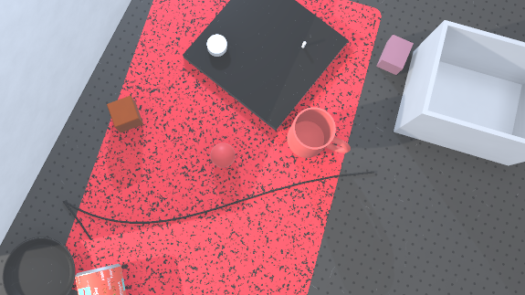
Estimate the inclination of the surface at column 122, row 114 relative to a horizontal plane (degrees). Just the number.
0

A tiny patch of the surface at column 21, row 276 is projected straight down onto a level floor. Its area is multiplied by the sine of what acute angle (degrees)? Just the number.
90

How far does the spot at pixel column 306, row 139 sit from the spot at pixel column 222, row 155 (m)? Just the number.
0.156

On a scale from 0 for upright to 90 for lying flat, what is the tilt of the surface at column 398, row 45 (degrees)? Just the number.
90

